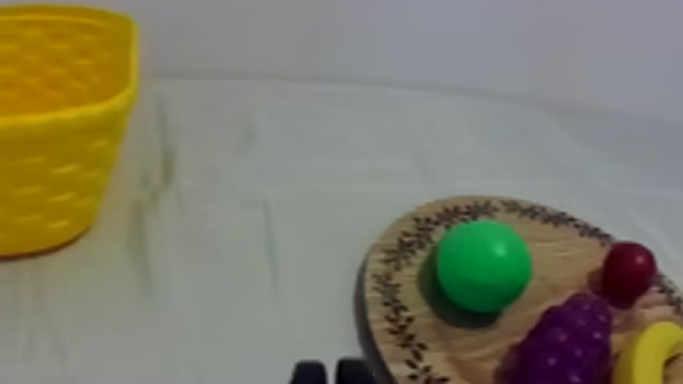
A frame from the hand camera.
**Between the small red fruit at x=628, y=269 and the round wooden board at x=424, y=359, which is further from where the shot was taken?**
The small red fruit is the farther one.

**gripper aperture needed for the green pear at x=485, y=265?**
Close to 6.9 cm.

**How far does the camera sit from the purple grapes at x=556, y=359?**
It's about 34.8 cm away.

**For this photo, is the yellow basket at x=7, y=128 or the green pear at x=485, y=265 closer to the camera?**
Should be the yellow basket.

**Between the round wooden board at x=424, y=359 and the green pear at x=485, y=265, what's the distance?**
Around 7.8 cm, point to point.

